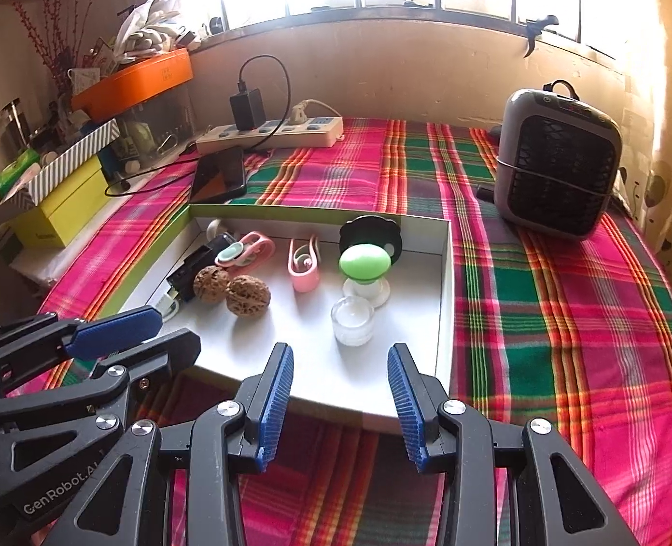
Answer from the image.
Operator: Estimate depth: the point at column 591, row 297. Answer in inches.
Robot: 7.2 in
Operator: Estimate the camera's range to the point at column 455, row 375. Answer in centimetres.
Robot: 16.1 cm
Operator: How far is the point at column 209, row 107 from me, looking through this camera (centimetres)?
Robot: 55.0 cm
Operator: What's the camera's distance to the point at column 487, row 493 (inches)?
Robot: 1.7 in
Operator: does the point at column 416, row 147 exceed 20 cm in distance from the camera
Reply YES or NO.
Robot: YES
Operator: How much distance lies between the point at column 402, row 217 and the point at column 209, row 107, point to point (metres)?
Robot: 0.576 m
